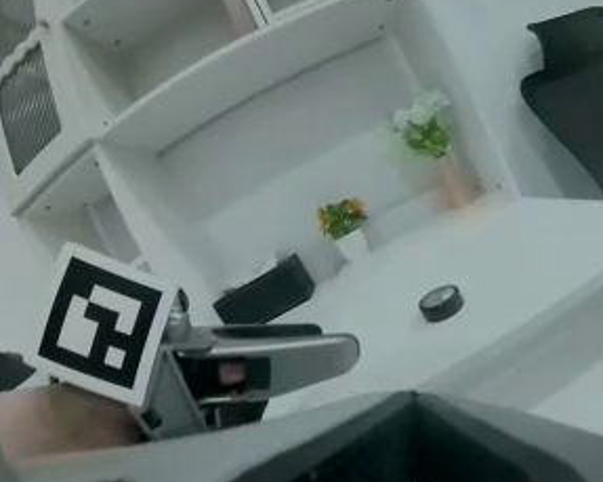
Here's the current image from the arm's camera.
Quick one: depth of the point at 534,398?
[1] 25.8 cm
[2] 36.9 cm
[1] 25.8 cm
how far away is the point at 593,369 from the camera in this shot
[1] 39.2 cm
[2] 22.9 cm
[2] 22.9 cm
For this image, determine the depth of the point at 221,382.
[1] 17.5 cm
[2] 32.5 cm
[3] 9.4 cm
[1] 17.5 cm
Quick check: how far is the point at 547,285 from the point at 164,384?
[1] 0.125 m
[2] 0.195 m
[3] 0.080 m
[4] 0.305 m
[4] 0.305 m
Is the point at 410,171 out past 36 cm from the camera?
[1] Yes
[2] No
[1] Yes
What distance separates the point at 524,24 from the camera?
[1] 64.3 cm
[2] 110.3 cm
[1] 64.3 cm
